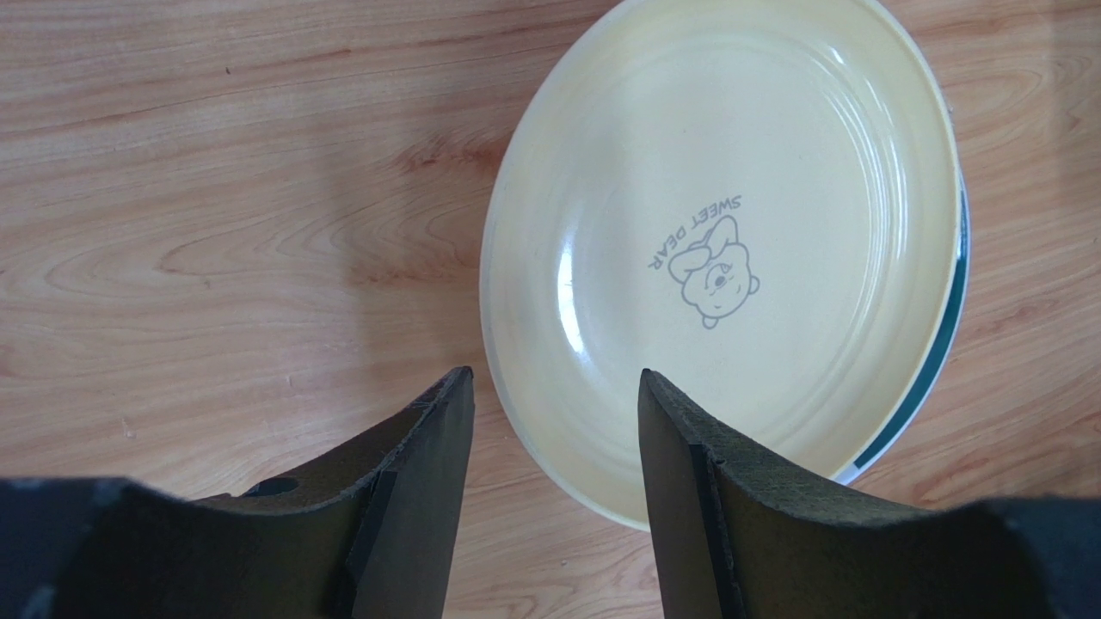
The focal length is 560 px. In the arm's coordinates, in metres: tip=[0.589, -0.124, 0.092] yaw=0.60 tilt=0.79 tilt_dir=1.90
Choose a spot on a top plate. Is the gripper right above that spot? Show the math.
Top plate: at (723, 245)
Going straight down, the gripper lands at: (523, 354)
Error right in the picture ≈ 0.082 m
Error up in the picture ≈ 0.038 m
Picture right, in the arm's axes = (cos(yaw), sin(yaw)) = (cos(0.60), sin(0.60)) = (0.825, 0.565)
Picture up, in the arm's axes = (-sin(yaw), cos(yaw)) = (-0.565, 0.825)
Move = error right × picture right + error up × picture up = 0.082 × (0.825, 0.565) + 0.038 × (-0.565, 0.825) = (0.046, 0.078) m
Goal = tip + move = (0.589, -0.124) + (0.046, 0.078) = (0.635, -0.046) m
Length of the move = √(0.046² + 0.078²) = 0.091 m
Lined up (within 0.02 m)? 0.091 ≥ 0.02, so no
